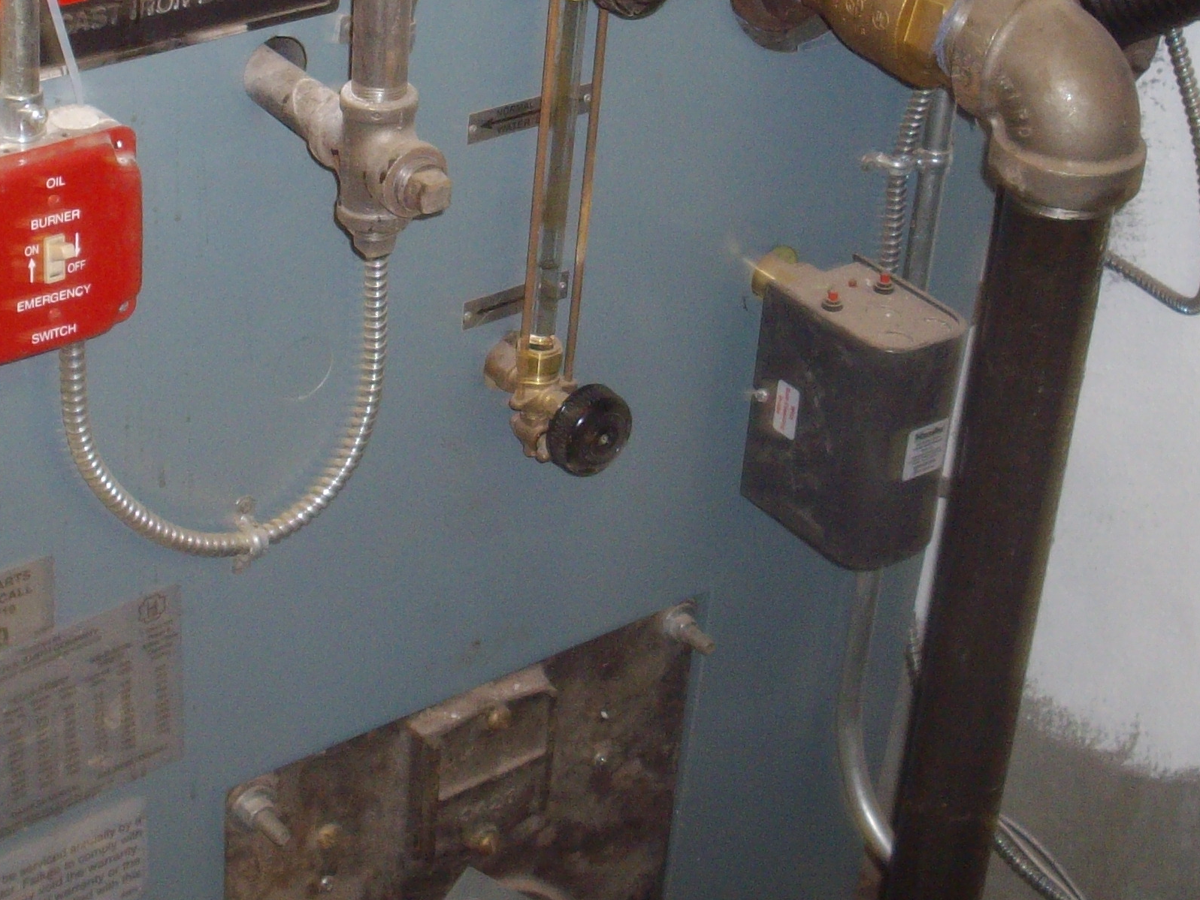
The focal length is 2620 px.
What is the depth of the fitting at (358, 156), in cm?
125.0
